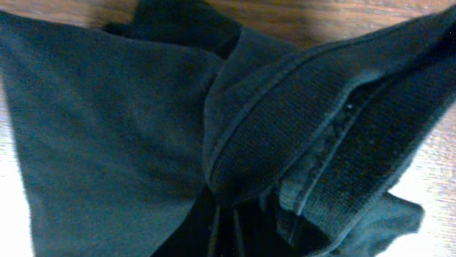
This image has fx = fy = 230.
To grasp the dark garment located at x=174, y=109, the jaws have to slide left.
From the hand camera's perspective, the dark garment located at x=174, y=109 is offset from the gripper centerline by 2.5 cm up.
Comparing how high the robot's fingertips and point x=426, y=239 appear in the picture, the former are higher.
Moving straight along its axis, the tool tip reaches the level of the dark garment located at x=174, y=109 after 5.4 cm.
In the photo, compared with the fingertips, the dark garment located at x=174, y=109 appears higher.
